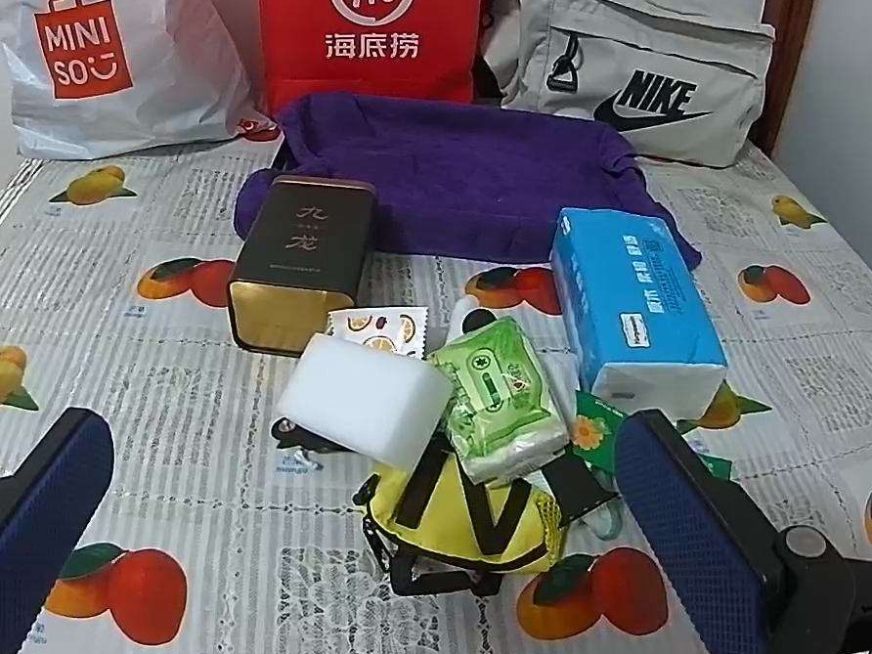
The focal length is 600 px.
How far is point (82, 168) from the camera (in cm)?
56.1
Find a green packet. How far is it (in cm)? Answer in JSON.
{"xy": [502, 420], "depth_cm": 27.4}
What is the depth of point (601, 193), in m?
0.553
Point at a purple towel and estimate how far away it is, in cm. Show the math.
Pixel: (475, 183)
Edge pixels: (275, 163), (653, 199)
Apparent size = √((653 - 275)² + (199 - 163)²) = 380 px
True size ≈ 34.9 cm
Depth = focal length × true size / apparent size = 600 × 34.9 / 380 = 55.1 cm
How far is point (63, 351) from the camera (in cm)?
37.6
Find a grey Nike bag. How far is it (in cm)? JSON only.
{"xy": [671, 72], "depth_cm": 57.5}
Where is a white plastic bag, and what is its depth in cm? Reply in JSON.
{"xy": [117, 50], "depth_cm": 48.9}
